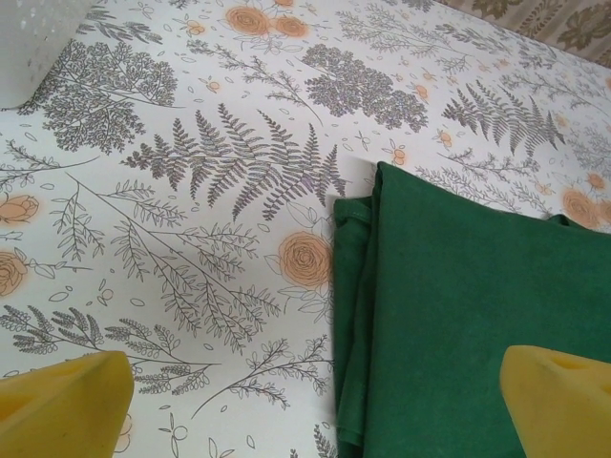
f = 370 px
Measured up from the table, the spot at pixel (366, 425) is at 2cm.
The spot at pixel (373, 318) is 2cm above the table.
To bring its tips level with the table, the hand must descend 13cm.
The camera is 22cm above the table.
